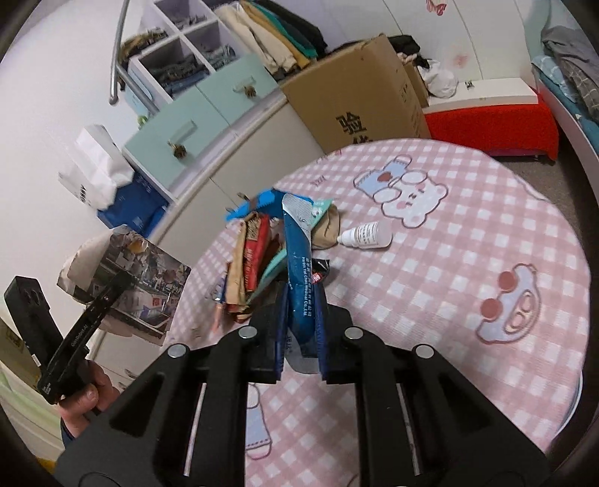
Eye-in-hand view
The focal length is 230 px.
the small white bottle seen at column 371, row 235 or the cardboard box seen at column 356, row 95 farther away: cardboard box
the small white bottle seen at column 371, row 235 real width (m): 0.024
